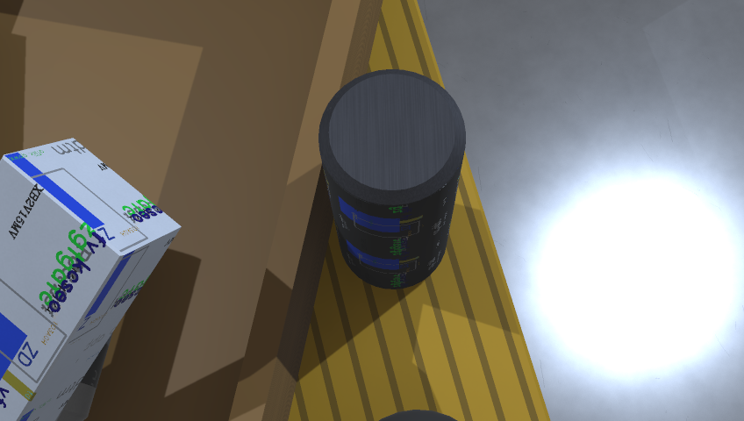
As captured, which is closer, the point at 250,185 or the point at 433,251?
the point at 433,251

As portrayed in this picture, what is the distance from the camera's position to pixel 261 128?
1.515 ft

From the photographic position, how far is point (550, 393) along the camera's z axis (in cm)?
112.7

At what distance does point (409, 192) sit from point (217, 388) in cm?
16.5

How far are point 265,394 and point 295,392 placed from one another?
0.076 m

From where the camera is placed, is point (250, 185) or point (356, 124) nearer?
point (356, 124)

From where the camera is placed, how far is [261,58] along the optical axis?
47.5cm

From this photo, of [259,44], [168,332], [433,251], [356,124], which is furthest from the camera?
[259,44]

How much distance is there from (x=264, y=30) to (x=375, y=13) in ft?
0.203

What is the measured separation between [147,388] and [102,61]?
0.579ft

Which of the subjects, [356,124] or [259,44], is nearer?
[356,124]

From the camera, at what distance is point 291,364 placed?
0.396 meters

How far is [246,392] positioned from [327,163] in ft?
0.323

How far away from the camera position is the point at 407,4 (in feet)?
1.595

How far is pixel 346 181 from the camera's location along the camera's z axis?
31.3 cm

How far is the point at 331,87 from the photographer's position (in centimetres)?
38.9

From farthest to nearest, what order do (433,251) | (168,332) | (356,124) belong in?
(168,332) → (433,251) → (356,124)

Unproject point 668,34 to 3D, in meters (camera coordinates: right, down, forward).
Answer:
(0.426, -0.253, 1.284)

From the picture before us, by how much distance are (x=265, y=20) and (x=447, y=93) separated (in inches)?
7.41

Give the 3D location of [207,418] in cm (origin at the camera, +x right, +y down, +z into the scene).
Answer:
(-7.6, 9.7, 41.6)

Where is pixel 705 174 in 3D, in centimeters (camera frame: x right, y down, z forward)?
(45.4, -4.8, 121.4)

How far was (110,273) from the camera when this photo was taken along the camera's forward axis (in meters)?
0.277

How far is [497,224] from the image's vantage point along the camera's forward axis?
1.200m
